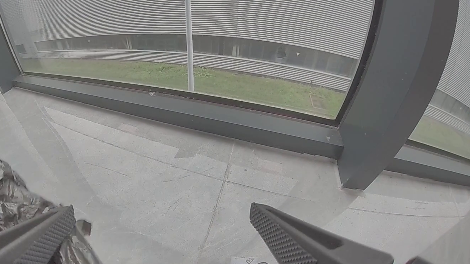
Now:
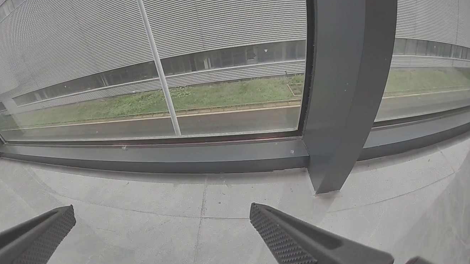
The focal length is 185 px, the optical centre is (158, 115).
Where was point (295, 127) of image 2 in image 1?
[333, 117]
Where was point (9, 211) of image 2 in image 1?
[13, 137]
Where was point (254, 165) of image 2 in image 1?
[287, 141]
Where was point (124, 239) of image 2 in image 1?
[135, 185]
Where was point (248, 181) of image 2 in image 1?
[277, 156]
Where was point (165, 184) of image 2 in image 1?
[189, 139]
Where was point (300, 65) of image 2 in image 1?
[356, 52]
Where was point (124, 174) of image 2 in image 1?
[145, 121]
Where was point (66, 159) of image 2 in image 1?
[86, 95]
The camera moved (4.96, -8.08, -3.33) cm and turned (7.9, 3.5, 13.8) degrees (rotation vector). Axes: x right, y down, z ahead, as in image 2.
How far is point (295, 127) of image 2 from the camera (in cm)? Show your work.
Same point in image 1: (333, 117)
Lens distortion: too large to triangulate
Estimated depth ≈ 41.9 cm
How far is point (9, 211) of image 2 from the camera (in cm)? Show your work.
Same point in image 1: (13, 137)
Lens distortion: too large to triangulate
Estimated depth ≈ 51.5 cm
